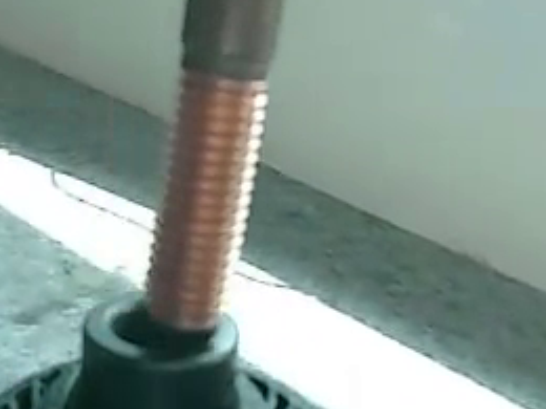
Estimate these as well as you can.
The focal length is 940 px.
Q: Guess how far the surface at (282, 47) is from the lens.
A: Approximately 55.9 cm
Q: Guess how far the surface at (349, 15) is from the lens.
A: Approximately 53.0 cm
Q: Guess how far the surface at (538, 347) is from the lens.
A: Approximately 45.2 cm
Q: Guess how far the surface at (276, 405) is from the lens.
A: Approximately 11.8 cm
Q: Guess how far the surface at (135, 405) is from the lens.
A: Approximately 11.2 cm
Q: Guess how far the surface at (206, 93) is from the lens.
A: Approximately 10.8 cm
